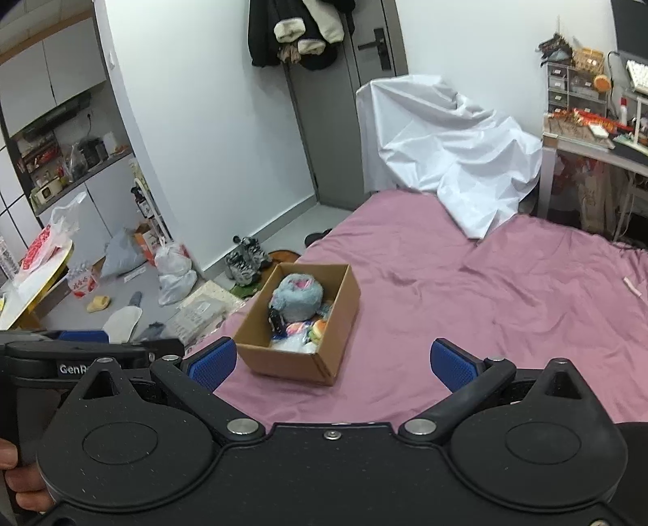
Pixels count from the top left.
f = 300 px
Which is the more distant of the surface at (x=282, y=42) and the surface at (x=552, y=450)?
The surface at (x=282, y=42).
Say which is more distant from the camera: the surface at (x=330, y=236) or the surface at (x=196, y=331).
The surface at (x=196, y=331).
I'd like to know the distance between the surface at (x=189, y=81) and the surface at (x=196, y=331). Use cm.
114.5 cm.
Distance between the surface at (x=552, y=450) and the surface at (x=166, y=363) please
Use cm.
10.4 cm.
depth of the surface at (x=166, y=363)
Use cm.
8.1 cm.
Range to the surface at (x=282, y=209)? Use cm.
179.9 cm.
